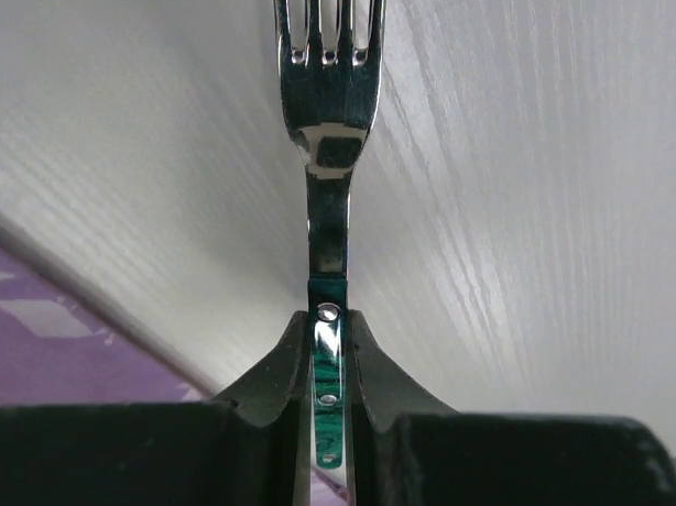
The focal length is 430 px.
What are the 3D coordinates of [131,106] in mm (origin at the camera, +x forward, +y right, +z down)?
(113, -54, -38)

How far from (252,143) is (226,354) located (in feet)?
0.291

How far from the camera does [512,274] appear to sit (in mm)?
175

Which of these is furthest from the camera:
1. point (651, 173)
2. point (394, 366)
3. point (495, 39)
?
point (651, 173)

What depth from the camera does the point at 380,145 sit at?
132mm

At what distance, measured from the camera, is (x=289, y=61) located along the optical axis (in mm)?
101

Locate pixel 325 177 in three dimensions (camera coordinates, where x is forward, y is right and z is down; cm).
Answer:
(11.1, -0.3, -1.9)

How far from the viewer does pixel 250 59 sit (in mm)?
112

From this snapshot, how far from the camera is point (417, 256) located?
0.160 metres

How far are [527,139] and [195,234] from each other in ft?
0.366

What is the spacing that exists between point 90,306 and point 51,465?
0.430ft

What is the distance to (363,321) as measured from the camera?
132 millimetres

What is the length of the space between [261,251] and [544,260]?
0.113m

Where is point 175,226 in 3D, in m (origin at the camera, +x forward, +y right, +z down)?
(0.135, -0.051, -0.008)

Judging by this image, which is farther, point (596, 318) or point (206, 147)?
point (596, 318)

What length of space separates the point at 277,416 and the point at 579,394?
0.239 metres

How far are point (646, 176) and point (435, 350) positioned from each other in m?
0.107

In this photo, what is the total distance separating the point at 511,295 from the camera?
18.2cm

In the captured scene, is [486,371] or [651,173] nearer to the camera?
[651,173]

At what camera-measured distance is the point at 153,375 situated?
0.549 ft

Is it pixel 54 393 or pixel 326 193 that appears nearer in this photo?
pixel 326 193

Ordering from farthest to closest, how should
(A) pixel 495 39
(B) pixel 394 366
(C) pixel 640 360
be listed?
(C) pixel 640 360
(A) pixel 495 39
(B) pixel 394 366

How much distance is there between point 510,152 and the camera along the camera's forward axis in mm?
141
